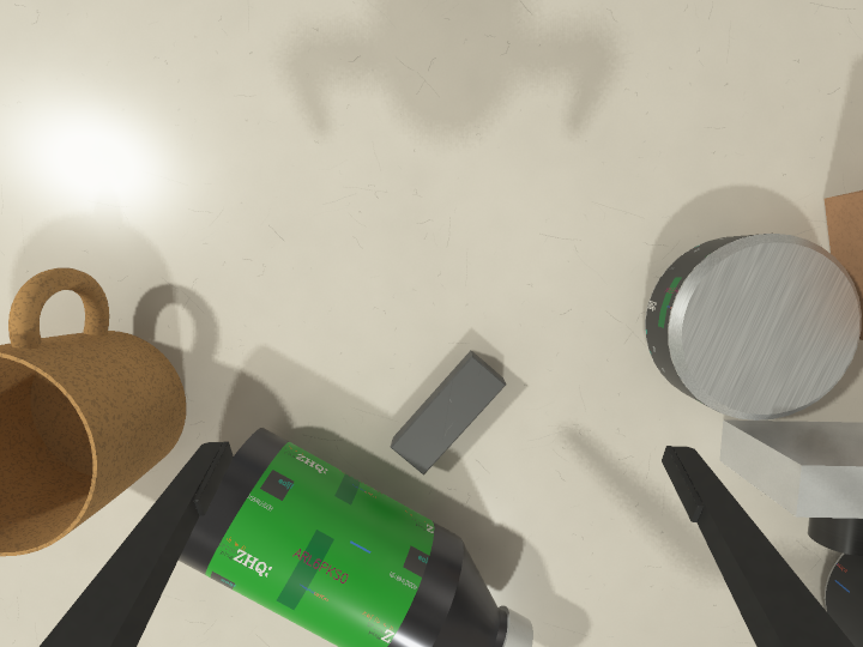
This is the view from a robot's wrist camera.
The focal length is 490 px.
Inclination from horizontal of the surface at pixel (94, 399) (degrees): 89
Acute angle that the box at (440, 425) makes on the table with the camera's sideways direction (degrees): 49
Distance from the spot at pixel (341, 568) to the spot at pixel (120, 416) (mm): 114
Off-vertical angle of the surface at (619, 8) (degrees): 90
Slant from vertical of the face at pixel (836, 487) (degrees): 90
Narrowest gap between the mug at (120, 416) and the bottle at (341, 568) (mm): 37
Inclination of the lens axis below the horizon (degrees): 82
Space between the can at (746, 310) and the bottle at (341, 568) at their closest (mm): 129
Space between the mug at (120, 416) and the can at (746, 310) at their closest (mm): 242
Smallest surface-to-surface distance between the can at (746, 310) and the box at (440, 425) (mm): 75
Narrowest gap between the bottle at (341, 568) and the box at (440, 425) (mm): 18
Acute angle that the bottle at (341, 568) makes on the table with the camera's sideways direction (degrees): 30
